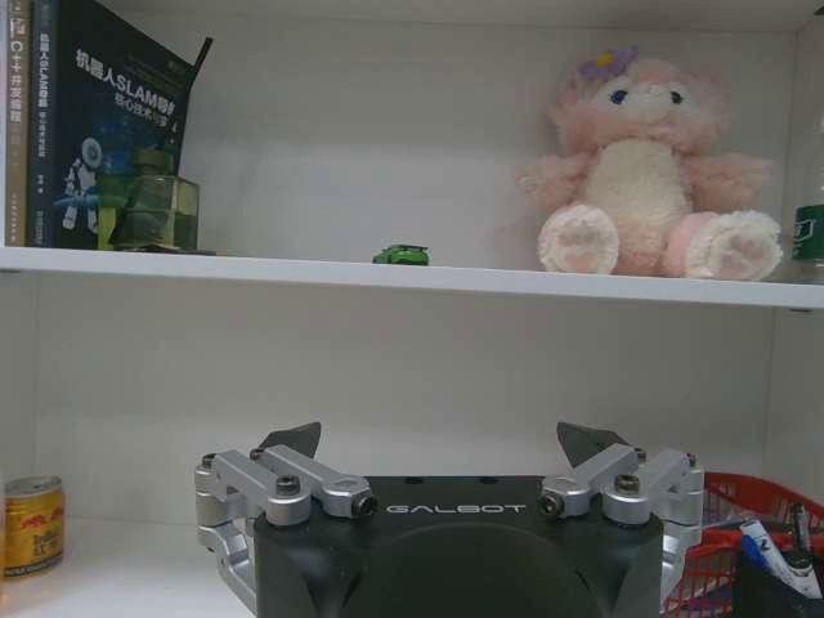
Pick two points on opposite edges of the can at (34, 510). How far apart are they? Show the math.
True span ≈ 9.9 cm
Edge pixels: (33, 572), (36, 476)
Span in pixels = √((36 − 33)² + (572 − 476)²) = 96 px
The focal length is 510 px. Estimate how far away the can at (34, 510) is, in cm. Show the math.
Depth = focal length × true span / span in pixels = 510 × 9.9 / 96 = 52.6 cm
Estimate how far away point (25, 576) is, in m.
0.534
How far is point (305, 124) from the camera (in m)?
0.645
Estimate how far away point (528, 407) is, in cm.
64.9
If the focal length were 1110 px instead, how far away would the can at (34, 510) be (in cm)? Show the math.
Depth = focal length × true span / span in pixels = 1110 × 9.9 / 96 = 114.5 cm
